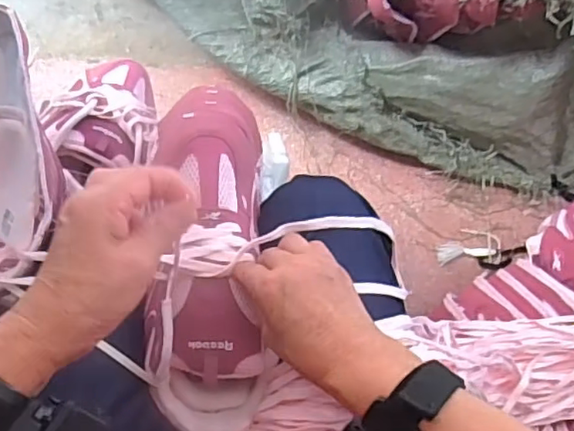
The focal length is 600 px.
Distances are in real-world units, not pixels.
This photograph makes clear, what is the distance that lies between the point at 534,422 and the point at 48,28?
0.95 metres

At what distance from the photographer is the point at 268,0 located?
876 mm

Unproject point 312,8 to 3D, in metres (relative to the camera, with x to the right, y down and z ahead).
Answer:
(0.032, -0.304, 0.925)

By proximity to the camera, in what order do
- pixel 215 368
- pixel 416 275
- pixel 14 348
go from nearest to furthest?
pixel 14 348, pixel 215 368, pixel 416 275

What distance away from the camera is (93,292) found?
29.0 centimetres

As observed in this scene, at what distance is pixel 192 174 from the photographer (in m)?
0.47

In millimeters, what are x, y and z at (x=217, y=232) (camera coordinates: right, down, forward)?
(-56, 13, 465)

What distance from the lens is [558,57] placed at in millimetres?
849

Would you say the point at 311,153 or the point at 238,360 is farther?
the point at 311,153

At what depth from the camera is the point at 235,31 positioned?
35.92 inches

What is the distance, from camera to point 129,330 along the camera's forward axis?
461mm

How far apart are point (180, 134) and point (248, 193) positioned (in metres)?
0.07

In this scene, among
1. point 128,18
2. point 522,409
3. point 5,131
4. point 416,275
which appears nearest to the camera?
point 5,131

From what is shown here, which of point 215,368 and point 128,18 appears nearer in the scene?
point 215,368

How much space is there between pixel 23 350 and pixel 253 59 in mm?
705

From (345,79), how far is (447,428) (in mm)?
653

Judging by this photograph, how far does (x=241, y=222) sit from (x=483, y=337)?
15.01 inches

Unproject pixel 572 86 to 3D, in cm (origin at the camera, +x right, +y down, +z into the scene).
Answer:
(40.4, -18.1, 93.8)

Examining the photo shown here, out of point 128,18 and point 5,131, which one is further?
point 128,18

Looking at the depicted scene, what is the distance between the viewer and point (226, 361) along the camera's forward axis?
44.8cm

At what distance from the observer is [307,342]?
0.38 metres

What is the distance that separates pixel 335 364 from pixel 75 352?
0.514 feet

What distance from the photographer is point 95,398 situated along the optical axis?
0.43 metres
